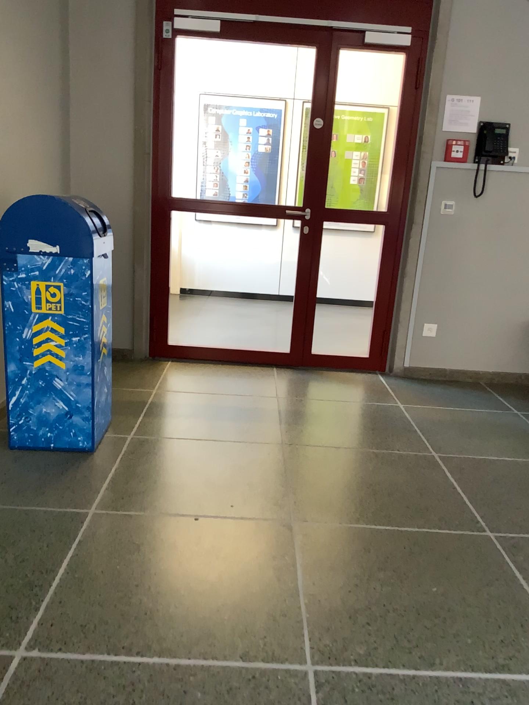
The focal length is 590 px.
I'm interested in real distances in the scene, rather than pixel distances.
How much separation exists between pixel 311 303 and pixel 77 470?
2.15 metres

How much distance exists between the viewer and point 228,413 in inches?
124

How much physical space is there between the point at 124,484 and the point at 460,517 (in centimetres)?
130

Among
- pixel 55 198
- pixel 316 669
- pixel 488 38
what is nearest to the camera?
pixel 316 669

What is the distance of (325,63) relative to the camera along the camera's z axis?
3.66m

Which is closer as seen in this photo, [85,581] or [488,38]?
[85,581]

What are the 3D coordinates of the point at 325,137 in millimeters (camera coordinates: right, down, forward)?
(397, -1332, 3783)

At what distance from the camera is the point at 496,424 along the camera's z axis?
3.25 m

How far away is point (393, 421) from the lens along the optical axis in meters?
3.18

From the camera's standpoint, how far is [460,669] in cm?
150

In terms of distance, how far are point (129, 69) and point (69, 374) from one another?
211 cm

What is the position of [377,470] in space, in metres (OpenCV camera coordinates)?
(0.50, 0.55, 2.58)

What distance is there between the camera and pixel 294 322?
4055mm

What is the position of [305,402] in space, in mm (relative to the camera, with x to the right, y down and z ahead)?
(245, 331, 3400)

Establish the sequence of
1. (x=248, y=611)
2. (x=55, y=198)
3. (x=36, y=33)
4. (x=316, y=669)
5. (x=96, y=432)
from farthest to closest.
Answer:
(x=36, y=33), (x=96, y=432), (x=55, y=198), (x=248, y=611), (x=316, y=669)

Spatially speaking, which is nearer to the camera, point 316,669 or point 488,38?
point 316,669

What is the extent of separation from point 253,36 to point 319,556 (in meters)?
3.09

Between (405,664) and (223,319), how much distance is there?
3.45m

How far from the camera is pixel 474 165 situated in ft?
12.2

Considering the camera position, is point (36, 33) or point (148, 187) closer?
point (36, 33)

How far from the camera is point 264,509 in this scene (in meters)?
2.20

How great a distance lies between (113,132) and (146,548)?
8.98 feet

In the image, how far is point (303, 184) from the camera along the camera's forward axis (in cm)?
390
